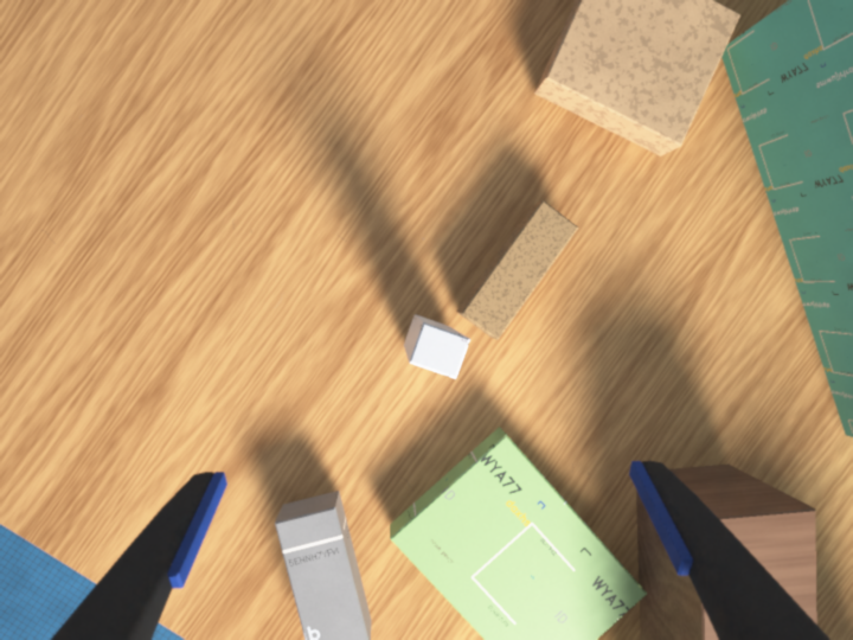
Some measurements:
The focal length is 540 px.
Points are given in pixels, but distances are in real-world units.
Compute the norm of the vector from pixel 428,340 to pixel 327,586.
14.3 centimetres.
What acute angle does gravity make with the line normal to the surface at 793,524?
0°.
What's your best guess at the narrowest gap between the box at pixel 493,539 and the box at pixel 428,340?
5.0 centimetres.
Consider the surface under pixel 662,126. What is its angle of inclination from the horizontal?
1°.
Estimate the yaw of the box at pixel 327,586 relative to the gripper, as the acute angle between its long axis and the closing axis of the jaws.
78°.
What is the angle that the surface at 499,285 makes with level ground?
0°.
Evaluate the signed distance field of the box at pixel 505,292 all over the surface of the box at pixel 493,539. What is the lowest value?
4.9 centimetres.
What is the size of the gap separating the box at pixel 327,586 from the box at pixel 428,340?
8.5 centimetres.
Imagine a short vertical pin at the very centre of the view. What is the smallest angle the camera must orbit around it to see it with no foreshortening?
85°.
